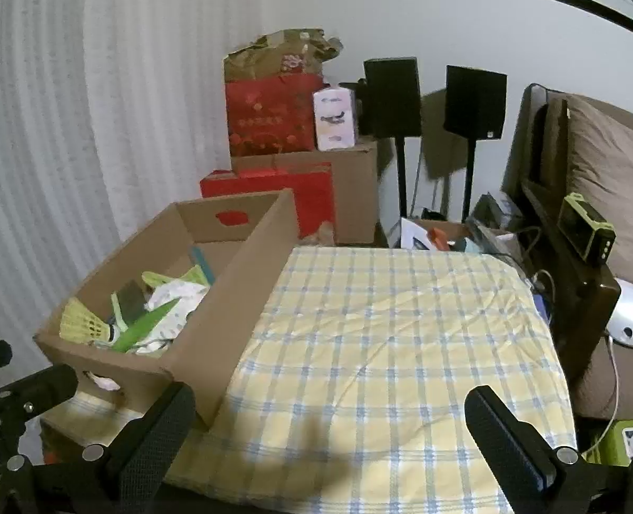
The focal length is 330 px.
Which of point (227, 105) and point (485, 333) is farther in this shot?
point (227, 105)

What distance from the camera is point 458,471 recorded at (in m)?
0.197

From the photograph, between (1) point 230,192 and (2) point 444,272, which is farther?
(1) point 230,192

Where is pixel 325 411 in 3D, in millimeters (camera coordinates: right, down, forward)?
(7, 139, 268)

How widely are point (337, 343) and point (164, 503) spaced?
9.59 inches

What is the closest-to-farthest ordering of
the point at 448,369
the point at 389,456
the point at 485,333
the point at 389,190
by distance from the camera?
the point at 389,456
the point at 448,369
the point at 485,333
the point at 389,190

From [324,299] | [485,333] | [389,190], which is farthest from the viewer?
[389,190]

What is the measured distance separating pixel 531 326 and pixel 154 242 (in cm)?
56.5

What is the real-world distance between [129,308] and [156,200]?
1.024ft

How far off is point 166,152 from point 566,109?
3.542 feet

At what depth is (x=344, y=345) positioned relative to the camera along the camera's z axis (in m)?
0.340

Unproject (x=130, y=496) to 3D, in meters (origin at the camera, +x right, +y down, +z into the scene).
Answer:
(-0.046, 0.055, 0.051)

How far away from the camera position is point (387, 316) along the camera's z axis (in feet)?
1.222

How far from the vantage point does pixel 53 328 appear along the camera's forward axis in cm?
28.7

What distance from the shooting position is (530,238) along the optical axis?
75.1 cm

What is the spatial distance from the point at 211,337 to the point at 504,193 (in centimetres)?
112.1

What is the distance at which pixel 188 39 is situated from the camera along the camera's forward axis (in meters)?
0.561

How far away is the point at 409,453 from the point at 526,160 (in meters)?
1.087

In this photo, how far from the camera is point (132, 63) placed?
1.415ft

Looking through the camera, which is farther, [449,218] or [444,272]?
[449,218]

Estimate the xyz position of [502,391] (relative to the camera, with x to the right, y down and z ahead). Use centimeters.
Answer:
(18.2, 12.8, 25.9)

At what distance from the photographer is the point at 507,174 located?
1.029 meters

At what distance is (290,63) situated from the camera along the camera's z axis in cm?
69.5
